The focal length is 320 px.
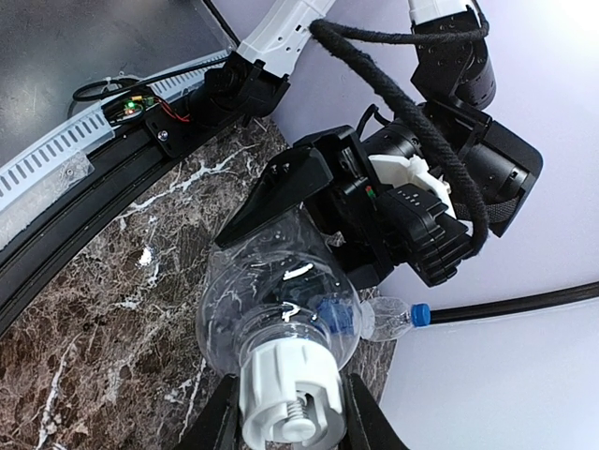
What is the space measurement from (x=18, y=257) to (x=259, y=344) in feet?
0.972

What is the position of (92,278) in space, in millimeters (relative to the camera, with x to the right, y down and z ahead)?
(-215, 58, 299)

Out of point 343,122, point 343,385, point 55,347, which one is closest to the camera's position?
point 343,385

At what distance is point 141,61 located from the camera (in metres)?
0.391

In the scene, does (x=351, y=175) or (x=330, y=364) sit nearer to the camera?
(x=330, y=364)

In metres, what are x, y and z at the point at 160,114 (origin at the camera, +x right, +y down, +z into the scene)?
(-0.179, -0.152, 0.398)

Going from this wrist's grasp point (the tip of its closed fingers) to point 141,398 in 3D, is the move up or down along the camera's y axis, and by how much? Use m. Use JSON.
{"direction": "down", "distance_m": 0.146}

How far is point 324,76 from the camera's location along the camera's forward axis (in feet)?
1.803

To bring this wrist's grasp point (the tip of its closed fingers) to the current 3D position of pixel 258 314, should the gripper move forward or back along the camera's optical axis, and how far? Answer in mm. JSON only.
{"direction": "forward", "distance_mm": 23}

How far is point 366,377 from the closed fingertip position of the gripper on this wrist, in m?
0.668

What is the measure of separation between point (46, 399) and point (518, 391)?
2.752ft

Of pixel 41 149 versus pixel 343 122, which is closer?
pixel 41 149

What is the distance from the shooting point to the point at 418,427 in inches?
23.84

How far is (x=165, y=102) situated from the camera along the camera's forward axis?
1.327 ft

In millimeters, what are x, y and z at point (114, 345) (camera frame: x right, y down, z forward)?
(-193, 131, 299)

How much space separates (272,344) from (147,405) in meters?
0.318

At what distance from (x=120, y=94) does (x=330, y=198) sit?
337mm

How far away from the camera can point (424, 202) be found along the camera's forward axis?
12.9cm

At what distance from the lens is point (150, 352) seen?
1.080 ft

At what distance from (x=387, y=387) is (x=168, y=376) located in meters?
0.628

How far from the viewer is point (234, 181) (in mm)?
494

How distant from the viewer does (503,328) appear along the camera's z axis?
678mm

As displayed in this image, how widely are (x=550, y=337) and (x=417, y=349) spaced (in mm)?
368

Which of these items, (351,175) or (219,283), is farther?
(351,175)

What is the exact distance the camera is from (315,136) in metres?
0.200

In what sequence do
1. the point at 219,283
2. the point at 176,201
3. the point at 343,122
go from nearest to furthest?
the point at 219,283
the point at 176,201
the point at 343,122

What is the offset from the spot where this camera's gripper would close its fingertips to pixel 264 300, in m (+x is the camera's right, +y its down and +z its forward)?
(-0.011, -0.022, 0.031)
